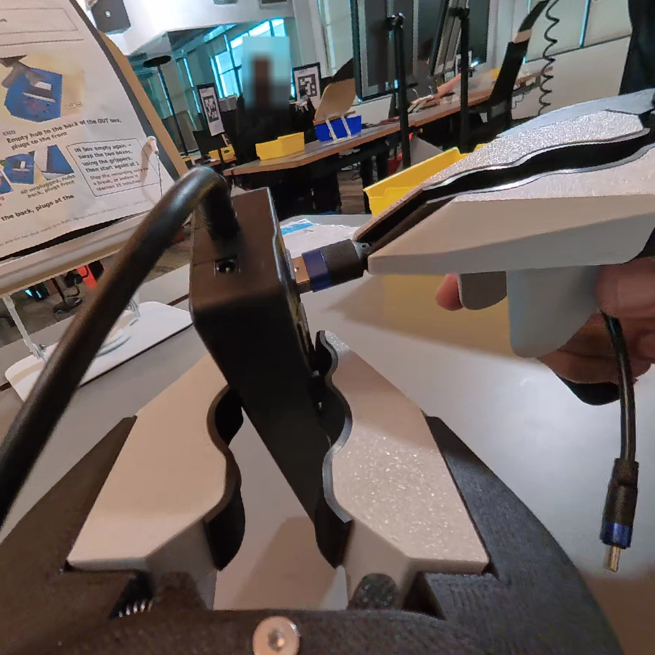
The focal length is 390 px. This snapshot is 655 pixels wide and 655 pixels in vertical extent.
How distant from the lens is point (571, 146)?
0.13 meters

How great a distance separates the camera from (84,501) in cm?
6.4

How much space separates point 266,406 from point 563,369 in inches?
5.73

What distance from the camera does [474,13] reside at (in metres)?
5.36

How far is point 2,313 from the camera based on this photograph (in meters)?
3.33

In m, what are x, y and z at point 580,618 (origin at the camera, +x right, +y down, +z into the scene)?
(0.036, 0.043, 0.056)

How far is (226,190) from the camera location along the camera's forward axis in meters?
0.08

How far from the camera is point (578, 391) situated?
0.656ft

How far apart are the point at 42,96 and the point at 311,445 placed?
1.531ft

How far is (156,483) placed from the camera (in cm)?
7.0

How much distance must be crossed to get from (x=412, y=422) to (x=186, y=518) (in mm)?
55

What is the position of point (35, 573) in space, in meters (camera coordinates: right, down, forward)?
(-0.046, 0.039, 0.052)

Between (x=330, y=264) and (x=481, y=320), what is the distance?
12.34 inches

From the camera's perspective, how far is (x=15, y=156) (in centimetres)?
35.6

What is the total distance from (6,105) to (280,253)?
0.45m

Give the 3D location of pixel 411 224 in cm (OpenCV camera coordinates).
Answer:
(2.1, -2.6, 11.3)

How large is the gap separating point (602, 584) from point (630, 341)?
10.7 centimetres

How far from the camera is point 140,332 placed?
497 mm
